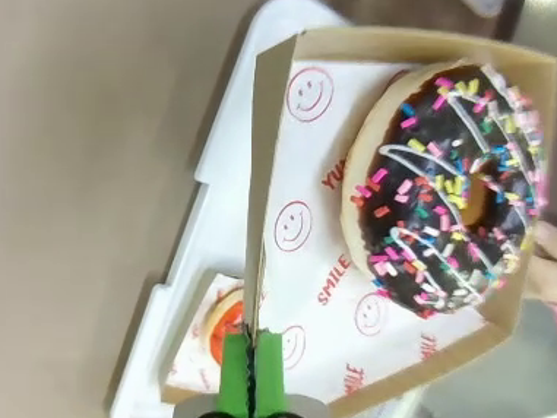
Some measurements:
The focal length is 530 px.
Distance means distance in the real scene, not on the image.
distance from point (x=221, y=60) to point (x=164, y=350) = 27.2 cm
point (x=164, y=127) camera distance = 43.0 cm
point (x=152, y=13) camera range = 39.2 cm
